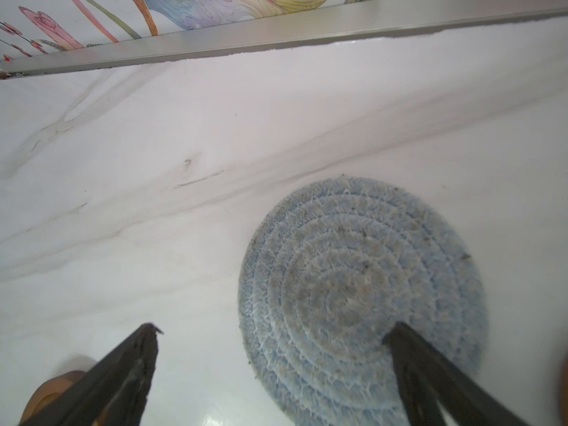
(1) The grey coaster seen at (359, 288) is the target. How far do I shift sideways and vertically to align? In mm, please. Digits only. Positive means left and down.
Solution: [-42, -5]
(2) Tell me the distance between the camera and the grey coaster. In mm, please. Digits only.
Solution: 110
